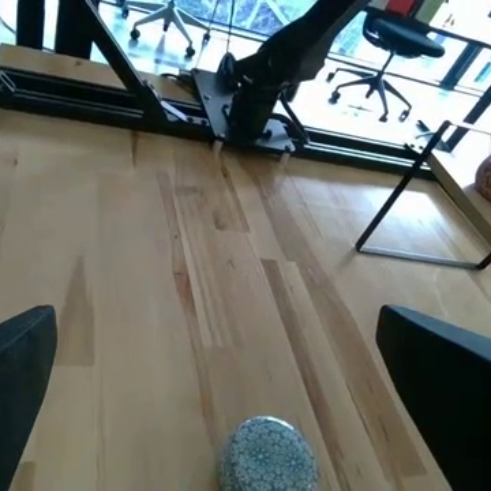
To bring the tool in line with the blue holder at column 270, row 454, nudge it right.
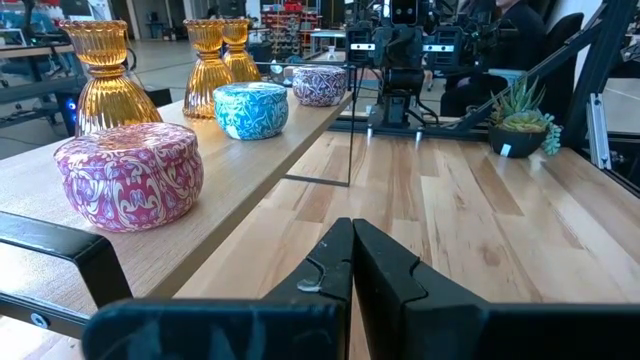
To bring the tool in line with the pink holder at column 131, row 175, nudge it left.
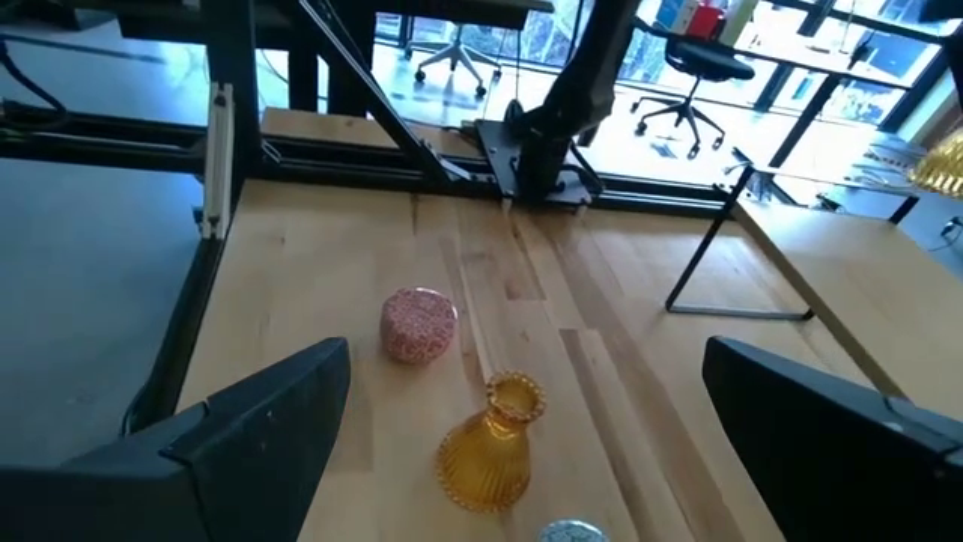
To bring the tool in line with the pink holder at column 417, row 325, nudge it left.
